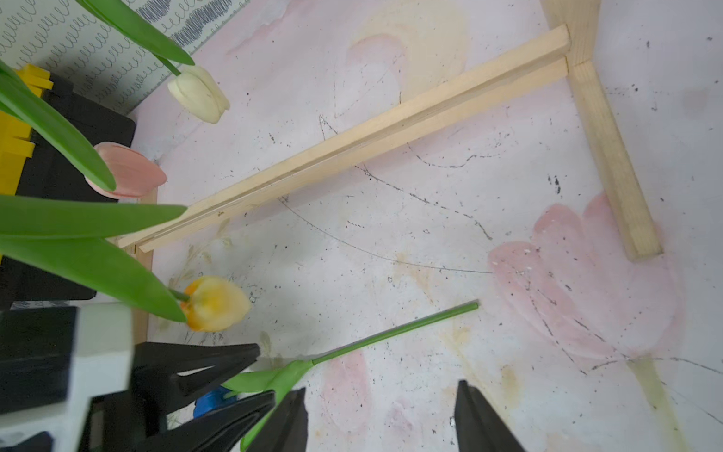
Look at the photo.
The mat near x=563, y=149 has a depth from the camera of 0.22 m.
The yellow-orange tulip near x=214, y=303 has a depth from the camera of 0.21 m.
The point at x=142, y=435 has a depth from the camera of 0.19 m.
The blue tulip near x=395, y=332 has a depth from the camera of 0.26 m.
The point at x=342, y=129 has a depth from the camera of 0.34 m.
The point at x=610, y=225 has a depth from the camera of 0.19 m.
